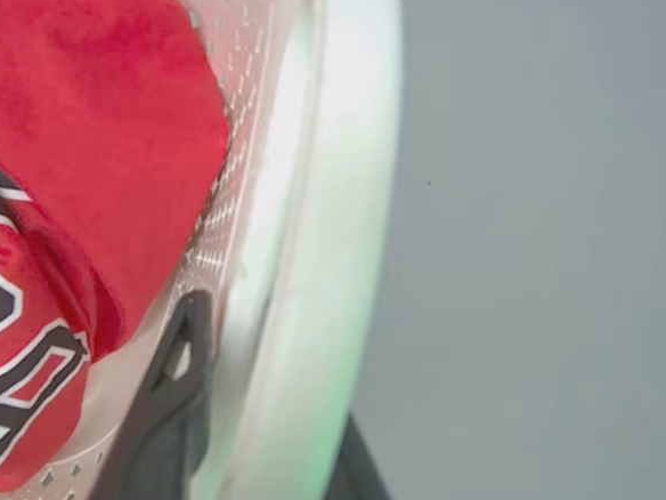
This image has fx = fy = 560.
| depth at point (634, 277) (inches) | 18 |
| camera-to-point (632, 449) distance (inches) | 17 |
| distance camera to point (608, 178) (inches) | 18 |
